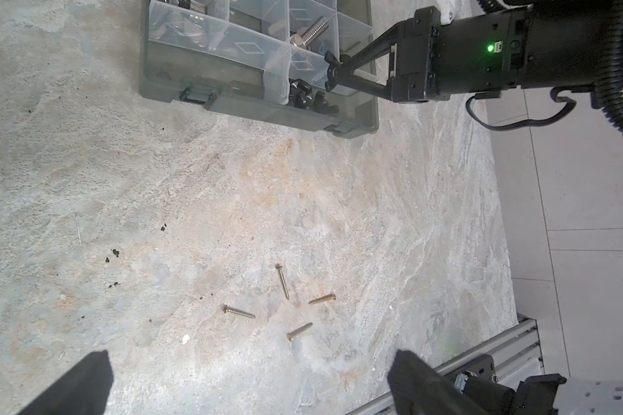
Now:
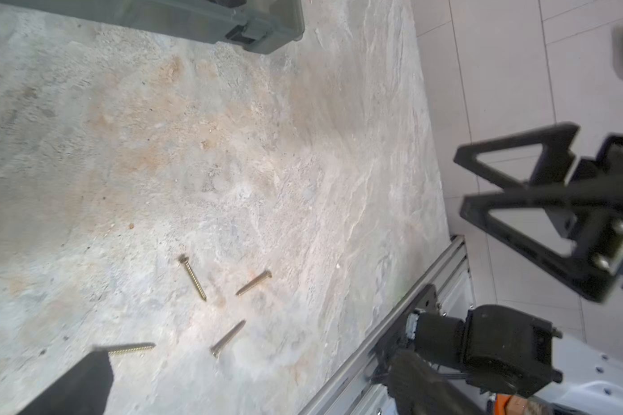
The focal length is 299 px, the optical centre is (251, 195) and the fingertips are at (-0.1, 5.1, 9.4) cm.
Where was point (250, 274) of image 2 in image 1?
[319, 290]
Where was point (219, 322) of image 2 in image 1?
[295, 317]
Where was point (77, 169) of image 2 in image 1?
[230, 199]
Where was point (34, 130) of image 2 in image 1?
[215, 175]
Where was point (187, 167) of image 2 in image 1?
[288, 208]
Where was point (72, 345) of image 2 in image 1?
[214, 299]
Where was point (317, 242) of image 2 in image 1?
[374, 282]
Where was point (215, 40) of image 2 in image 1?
[316, 129]
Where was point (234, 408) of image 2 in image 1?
[297, 385]
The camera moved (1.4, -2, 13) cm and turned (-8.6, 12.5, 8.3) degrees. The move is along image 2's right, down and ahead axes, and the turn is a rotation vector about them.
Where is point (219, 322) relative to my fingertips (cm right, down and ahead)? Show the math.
Same point in image 1: (295, 317)
Lens distortion: small
Without the rotation = (295, 317) rotated by (8.6, -12.5, -8.3) degrees = (242, 264)
Shift in y = 264 − 322 = -58 px
Pixels from centre = 264 − 195 = 69 px
Depth = (focal length × move down − pixels from centre × move ahead) ÷ shift = (299 × (-2) − 69 × 13) ÷ (-58) = (-598 − 897) ÷ (-58) = -1495 ÷ (-58) = 25.8 cm
Right of the camera ≈ -2.7 cm
Down from the camera ≈ 10.2 cm
Offset = (right, down, depth) − fingertips = (-2.7, 10.2, 25.8) − (-0.1, 5.1, 9.4) = (-2.6, 5.1, 16.4) cm
If I closed now, would that point be between the fingertips? no
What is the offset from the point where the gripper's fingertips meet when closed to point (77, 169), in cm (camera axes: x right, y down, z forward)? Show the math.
Same point in image 1: (230, 199)
Lens distortion: small
Without the rotation = (230, 199) rotated by (8.6, -12.5, -8.3) degrees = (159, 161)
Shift in x = 159 − 77 = 82 px
Pixels from centre = 159 − 251 = -92 px
Depth = (focal length × move right − pixels from centre × move ahead) ÷ shift = (299 × 1.4 − (-92) × 13) ÷ 82 = (418.6 − (-1196)) ÷ 82 = 1614.6 ÷ 82 = 19.7 cm
Right of the camera ≈ -11.3 cm
Down from the camera ≈ -1.6 cm
Offset = (right, down, depth) − fingertips = (-11.3, -1.6, 19.7) − (-0.1, 5.1, 9.4) = (-11.2, -6.7, 10.3) cm
If I closed now, would that point be between the fingertips? no
